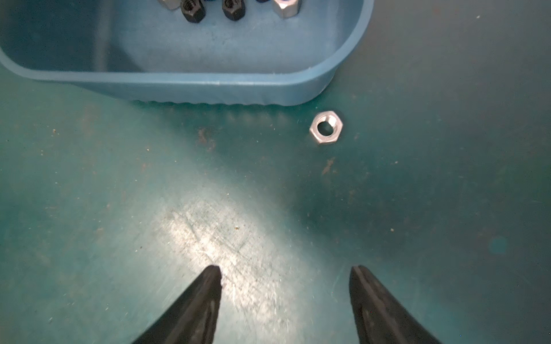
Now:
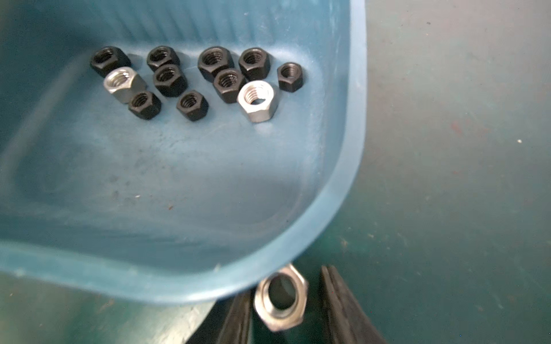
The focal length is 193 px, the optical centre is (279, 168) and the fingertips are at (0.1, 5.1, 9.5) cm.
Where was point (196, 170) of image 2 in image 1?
[247, 60]
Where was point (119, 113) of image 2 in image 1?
[171, 19]
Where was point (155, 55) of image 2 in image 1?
out of view
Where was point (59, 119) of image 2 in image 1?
[121, 29]
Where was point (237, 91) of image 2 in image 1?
out of view
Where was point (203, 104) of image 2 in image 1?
[242, 4]
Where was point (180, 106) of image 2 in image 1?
[225, 6]
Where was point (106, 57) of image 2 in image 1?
out of view
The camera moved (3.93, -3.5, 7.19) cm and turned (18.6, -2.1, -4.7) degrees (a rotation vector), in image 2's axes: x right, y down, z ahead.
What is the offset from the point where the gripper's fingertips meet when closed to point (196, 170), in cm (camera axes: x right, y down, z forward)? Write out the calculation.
In image 1: (247, 60)
Lens distortion: small
Without the rotation = (247, 60) rotated by (-18.6, 2.1, 4.7) degrees = (263, 130)
Parallax in x = 263 - 196 = 67 px
Pixels from centre = 263 - 279 = -16 px
Depth = (focal length * move right - pixels from centre * move ahead) / parallax = (193 * 3.93 - (-16) * 7.19) / 67 = (758.49 - (-115.04)) / 67 = 873.53 / 67 = 13.0 cm
Right of the camera = (x - centre x) * depth / focal length = (196 - 279) * 13.0 / 193 = -5.6 cm
Down from the camera = (y - centre y) * depth / focal length = (170 - 168) * 13.0 / 193 = 0.1 cm
Offset = (right, down, depth) - fingertips = (-5.6, 0.1, 13.0) - (0.1, 5.1, 9.5) = (-5.7, -5.0, 3.5) cm
If I closed now, would that point be between the fingertips? no
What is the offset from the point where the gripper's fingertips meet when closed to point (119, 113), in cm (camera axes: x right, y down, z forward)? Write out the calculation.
In image 1: (171, 19)
Lens distortion: small
Without the rotation = (171, 19) rotated by (-18.6, 2.1, 4.7) degrees = (205, 97)
Parallax in x = 205 - 119 = 86 px
Pixels from centre = 205 - 279 = -74 px
Depth = (focal length * move right - pixels from centre * move ahead) / parallax = (193 * 3.93 - (-74) * 7.19) / 86 = (758.49 - (-532.06)) / 86 = 1290.55 / 86 = 15.0 cm
Right of the camera ~ -12.5 cm
Down from the camera ~ -4.0 cm
Offset = (right, down, depth) - fingertips = (-12.5, -4.0, 15.0) - (0.1, 5.1, 9.5) = (-12.6, -9.1, 5.5) cm
If I closed now, would that point be between the fingertips? no
